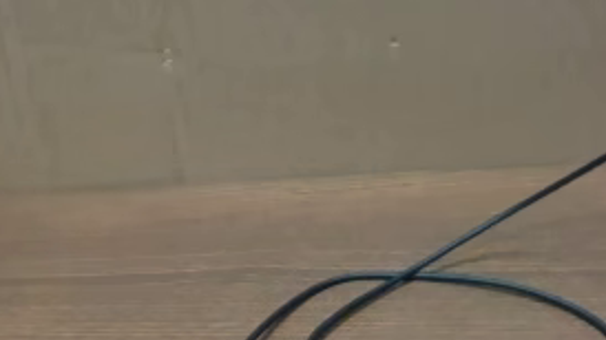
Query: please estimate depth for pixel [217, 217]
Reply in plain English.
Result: Pixel [217, 217] is at a depth of 58.7 centimetres.
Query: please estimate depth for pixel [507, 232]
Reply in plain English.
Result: Pixel [507, 232] is at a depth of 52.3 centimetres.
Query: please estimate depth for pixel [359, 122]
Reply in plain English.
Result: Pixel [359, 122] is at a depth of 62.4 centimetres.
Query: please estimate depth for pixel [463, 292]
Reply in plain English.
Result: Pixel [463, 292] is at a depth of 46.0 centimetres.
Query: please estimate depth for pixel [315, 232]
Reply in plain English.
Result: Pixel [315, 232] is at a depth of 54.7 centimetres.
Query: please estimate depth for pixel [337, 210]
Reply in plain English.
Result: Pixel [337, 210] is at a depth of 58.0 centimetres.
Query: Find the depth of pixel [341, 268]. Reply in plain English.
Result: The photo places pixel [341, 268] at a depth of 49.7 centimetres.
